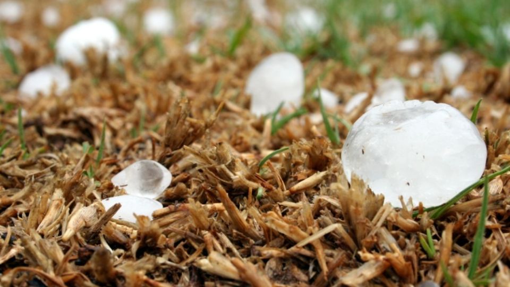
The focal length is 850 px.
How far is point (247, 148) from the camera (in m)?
0.32
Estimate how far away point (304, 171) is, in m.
0.28
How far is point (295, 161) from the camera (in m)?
0.28
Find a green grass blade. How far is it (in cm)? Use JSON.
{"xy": [479, 234], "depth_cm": 22.2}
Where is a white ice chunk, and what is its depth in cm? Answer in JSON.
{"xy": [415, 151], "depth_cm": 24.2}
